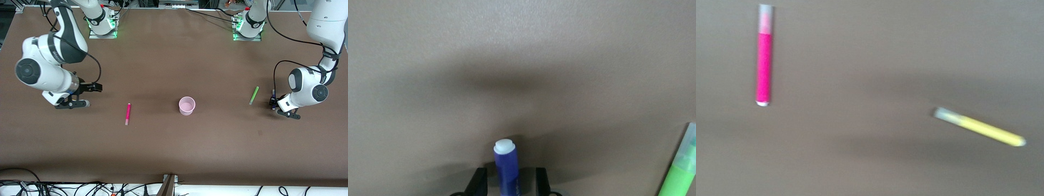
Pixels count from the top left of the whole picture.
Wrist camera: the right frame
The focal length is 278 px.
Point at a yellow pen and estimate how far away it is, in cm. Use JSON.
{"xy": [979, 127], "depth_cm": 38.6}
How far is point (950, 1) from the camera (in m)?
0.342
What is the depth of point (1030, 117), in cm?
38.6
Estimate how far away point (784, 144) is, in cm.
41.2
